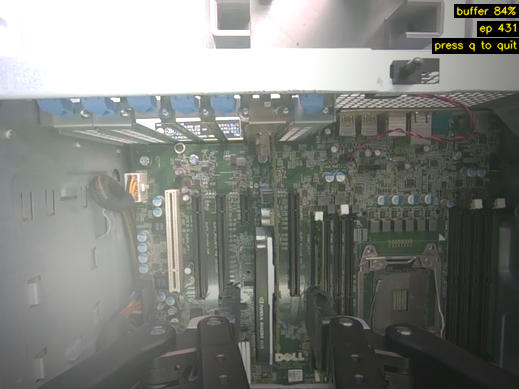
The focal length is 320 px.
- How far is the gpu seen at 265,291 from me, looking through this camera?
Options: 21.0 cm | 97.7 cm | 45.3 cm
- 21.0 cm
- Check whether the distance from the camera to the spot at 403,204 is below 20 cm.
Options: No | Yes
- No
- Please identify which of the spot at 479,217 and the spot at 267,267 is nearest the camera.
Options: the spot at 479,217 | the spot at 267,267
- the spot at 267,267
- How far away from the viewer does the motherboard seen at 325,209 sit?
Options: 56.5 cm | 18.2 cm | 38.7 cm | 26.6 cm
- 26.6 cm
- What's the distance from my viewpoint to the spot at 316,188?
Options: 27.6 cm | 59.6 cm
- 27.6 cm
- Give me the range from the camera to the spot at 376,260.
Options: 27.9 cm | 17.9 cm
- 27.9 cm
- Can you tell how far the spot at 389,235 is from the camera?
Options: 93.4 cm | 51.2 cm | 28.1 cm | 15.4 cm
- 28.1 cm
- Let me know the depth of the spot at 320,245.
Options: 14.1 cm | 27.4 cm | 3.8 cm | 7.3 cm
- 27.4 cm
